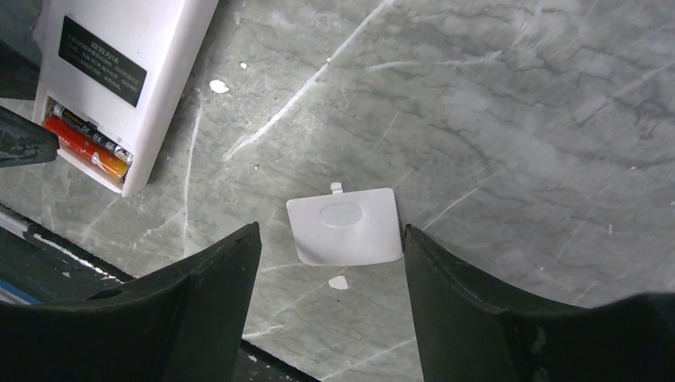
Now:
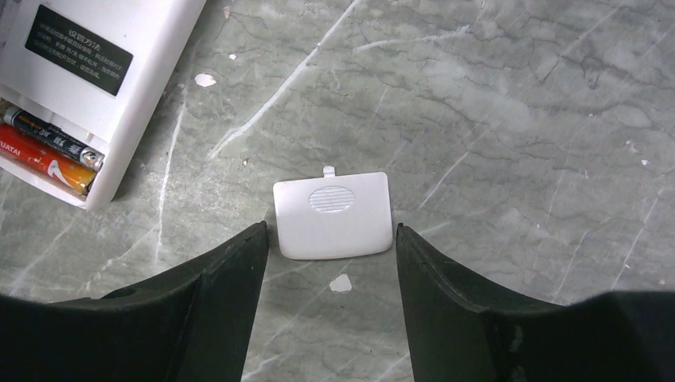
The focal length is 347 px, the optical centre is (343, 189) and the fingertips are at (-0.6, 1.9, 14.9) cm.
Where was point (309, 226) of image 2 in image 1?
[319, 238]
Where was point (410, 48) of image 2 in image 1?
[428, 72]
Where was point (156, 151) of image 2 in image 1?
[179, 147]
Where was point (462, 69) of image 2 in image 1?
[484, 101]
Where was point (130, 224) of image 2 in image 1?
[163, 205]
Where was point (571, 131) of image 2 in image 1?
[604, 182]
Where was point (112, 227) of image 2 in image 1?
[149, 204]
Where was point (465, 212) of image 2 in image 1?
[465, 244]
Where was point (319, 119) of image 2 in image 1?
[326, 137]
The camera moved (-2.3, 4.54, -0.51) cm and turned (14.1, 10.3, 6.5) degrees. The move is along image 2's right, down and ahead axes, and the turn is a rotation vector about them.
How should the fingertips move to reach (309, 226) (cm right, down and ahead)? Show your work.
In image 1: (319, 238)
Lens distortion: small
Corrected for the turn = (319, 238) rotated by (-14.1, -10.3, -6.5) degrees = (262, 340)
Disparity in y = 340 − 226 = 114 px
Pixels from centre = 340 − 189 = 151 px
Depth = (focal length × move down − pixels from centre × move ahead) ÷ disparity = (347 × 4.54 − 151 × (-0.51)) ÷ 114 = (1575.38 − (-77.01)) ÷ 114 = 1652.39 ÷ 114 = 14.5 cm
Right of the camera = (x − centre x) × depth ÷ focal length = (309 − 343) × 14.5 ÷ 347 = -1.4 cm
Down from the camera = (y − centre y) × depth ÷ focal length = (226 − 189) × 14.5 ÷ 347 = 1.5 cm
From the fingertips = (right, down, depth) − fingertips = (-1.4, 1.5, 14.5) − (-0.6, 1.9, 14.9) = (-0.8, -0.4, -0.4) cm
If I closed now, would that point be between the fingertips? yes
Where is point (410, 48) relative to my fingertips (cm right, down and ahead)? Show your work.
In image 1: (428, 72)
Lens distortion: small
Corrected for the turn = (428, 72) rotated by (-14.1, -10.3, -6.5) degrees = (353, 158)
Disparity in y = 158 − 48 = 110 px
Pixels from centre = 158 − 189 = -31 px
Depth = (focal length × move down − pixels from centre × move ahead) ÷ disparity = (347 × 4.54 − (-31) × (-0.51)) ÷ 110 = (1575.38 − 15.81) ÷ 110 = 1559.57 ÷ 110 = 14.2 cm
Right of the camera = (x − centre x) × depth ÷ focal length = (410 − 343) × 14.2 ÷ 347 = 2.7 cm
Down from the camera = (y − centre y) × depth ÷ focal length = (48 − 189) × 14.2 ÷ 347 = -5.8 cm
From the fingertips = (right, down, depth) − fingertips = (2.7, -5.8, 14.2) − (-0.6, 1.9, 14.9) = (3.3, -7.7, -0.7) cm
If I closed now, would that point be between the fingertips? no
